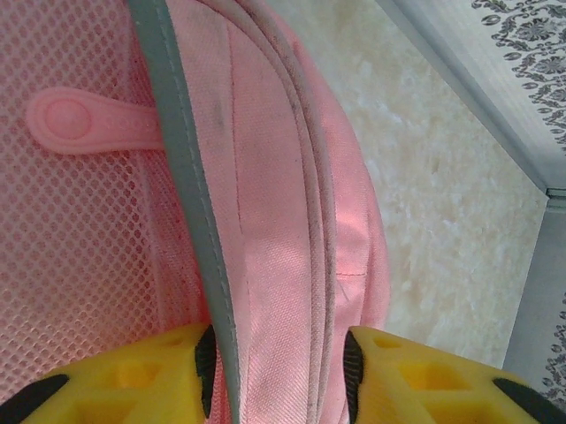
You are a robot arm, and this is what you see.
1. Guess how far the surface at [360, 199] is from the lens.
16.4cm or so.
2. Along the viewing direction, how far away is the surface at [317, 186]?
I'd estimate 12.1cm.
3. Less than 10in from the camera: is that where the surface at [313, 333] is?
Yes.
